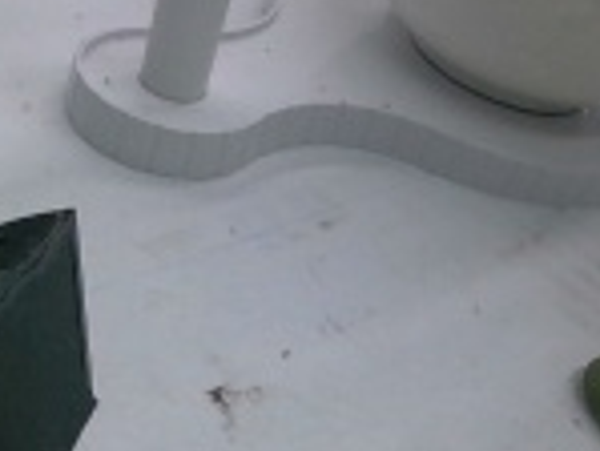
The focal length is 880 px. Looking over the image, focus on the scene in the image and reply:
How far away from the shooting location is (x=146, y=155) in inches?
9.69

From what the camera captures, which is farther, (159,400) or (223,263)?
(223,263)

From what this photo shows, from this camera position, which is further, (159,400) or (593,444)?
(593,444)

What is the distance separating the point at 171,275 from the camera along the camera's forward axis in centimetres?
21.9

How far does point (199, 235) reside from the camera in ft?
0.769

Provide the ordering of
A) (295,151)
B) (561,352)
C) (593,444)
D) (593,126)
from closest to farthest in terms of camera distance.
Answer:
(593,444) → (561,352) → (295,151) → (593,126)

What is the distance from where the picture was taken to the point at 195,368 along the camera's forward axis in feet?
0.650

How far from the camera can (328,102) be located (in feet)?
0.927

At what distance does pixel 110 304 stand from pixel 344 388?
0.059 metres

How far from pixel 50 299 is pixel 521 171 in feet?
0.738

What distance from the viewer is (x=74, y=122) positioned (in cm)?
25.3

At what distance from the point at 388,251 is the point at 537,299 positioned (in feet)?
0.154

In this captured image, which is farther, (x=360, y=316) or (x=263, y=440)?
(x=360, y=316)

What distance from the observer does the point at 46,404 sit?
3.65 inches

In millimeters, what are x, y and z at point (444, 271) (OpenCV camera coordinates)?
(42, 14, 255)

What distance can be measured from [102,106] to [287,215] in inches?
2.36

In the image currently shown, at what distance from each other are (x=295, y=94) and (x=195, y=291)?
90 mm

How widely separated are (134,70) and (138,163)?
0.033m

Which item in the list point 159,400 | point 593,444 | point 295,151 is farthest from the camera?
point 295,151

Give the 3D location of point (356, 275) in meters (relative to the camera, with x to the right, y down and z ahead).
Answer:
(0.016, 0.014, 0.241)

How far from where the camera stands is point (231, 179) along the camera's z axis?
0.258 m

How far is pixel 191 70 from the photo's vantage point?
0.254 metres

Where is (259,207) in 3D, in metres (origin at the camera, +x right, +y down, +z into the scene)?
(-0.012, -0.005, 0.252)
